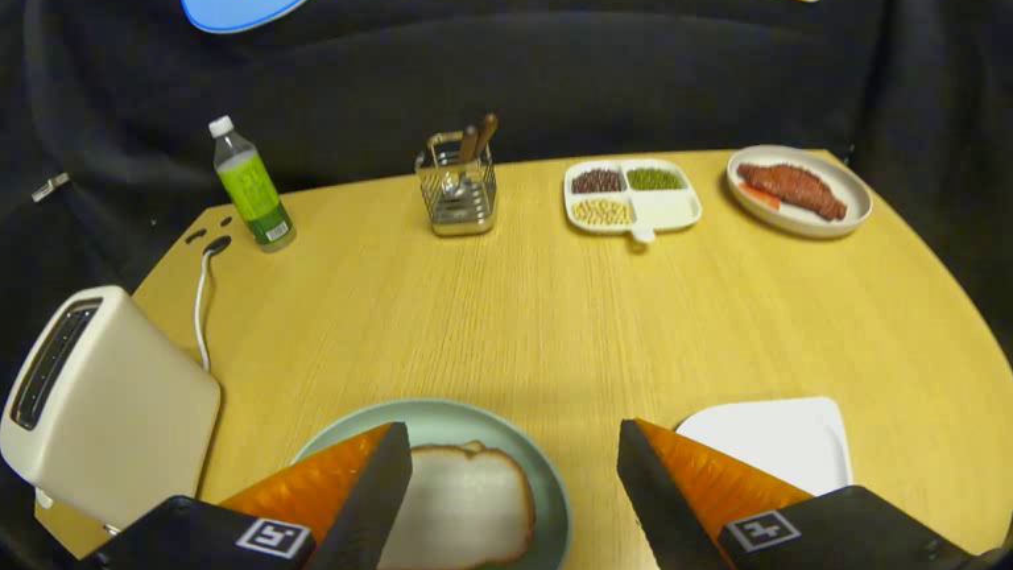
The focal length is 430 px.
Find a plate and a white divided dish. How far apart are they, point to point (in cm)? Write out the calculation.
Plate: pixel (785, 217), depth ≈ 42.0 cm
White divided dish: pixel (661, 207), depth ≈ 47.8 cm
Gap across the image ≈ 13.6 cm
Depth gap = 47.8 - 42.0 = 5.8 cm
Distance = sqrt(gap across the image^2 + depth gap^2) = sqrt(13.6^2 + 5.8^2) = 14.8 cm
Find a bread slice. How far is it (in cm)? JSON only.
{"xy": [462, 527], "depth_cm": 21.5}
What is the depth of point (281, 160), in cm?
66.9
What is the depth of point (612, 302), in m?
0.392
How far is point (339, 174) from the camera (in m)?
0.697
